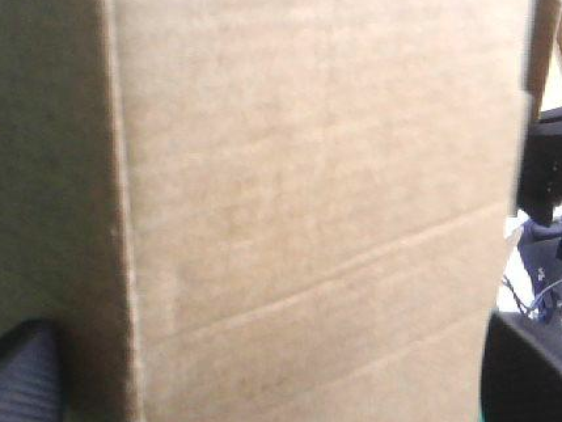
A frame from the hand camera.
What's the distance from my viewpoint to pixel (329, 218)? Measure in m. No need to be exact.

That's 0.13 m.

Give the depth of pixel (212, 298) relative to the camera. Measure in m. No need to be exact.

That's 0.12 m.

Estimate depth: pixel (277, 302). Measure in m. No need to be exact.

Close to 0.13 m.

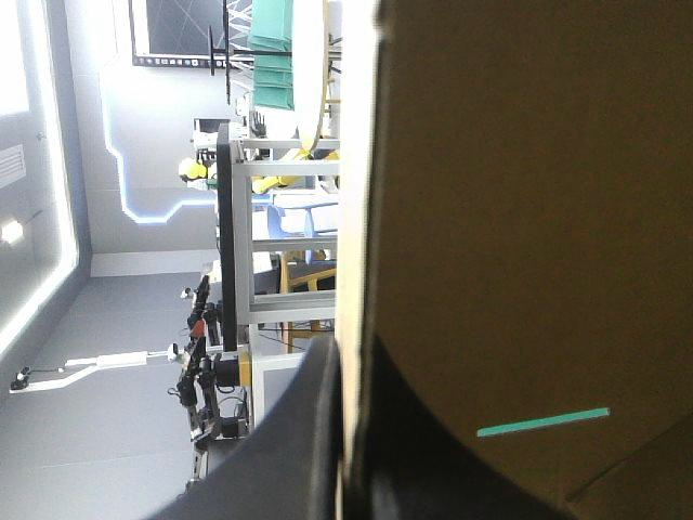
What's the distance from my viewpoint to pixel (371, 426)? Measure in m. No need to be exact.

That's 0.08 m.

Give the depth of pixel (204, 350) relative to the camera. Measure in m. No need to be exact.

That's 2.04 m.

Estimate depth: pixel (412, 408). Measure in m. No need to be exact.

Close to 0.08 m.

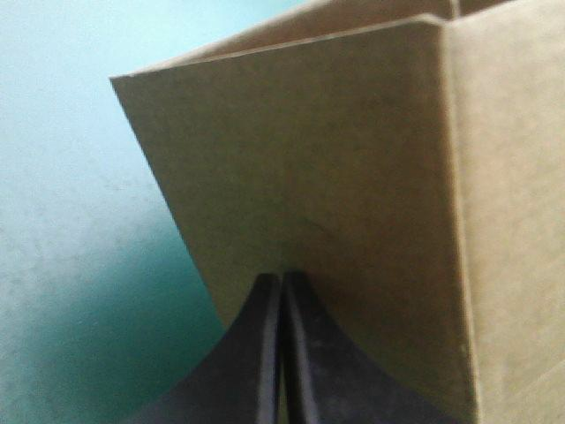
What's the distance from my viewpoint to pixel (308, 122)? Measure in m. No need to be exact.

That's 0.09 m.

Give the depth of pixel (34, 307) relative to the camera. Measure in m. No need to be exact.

That's 0.29 m.

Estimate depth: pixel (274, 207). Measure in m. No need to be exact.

Close to 0.12 m.

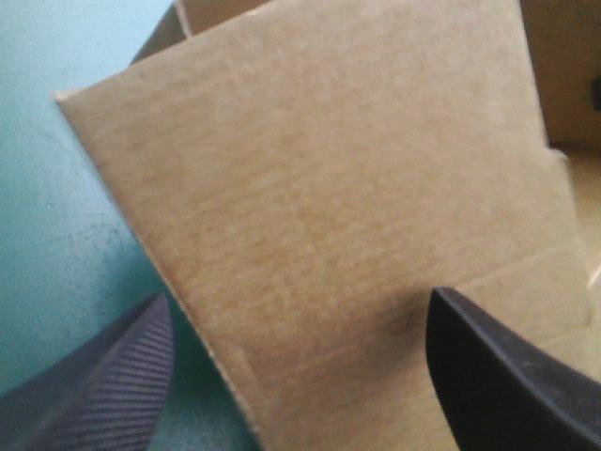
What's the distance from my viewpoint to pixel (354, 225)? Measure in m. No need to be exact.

That's 0.12 m.

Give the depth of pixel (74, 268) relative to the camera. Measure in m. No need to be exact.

That's 0.31 m.

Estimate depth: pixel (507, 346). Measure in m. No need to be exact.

Close to 0.09 m.

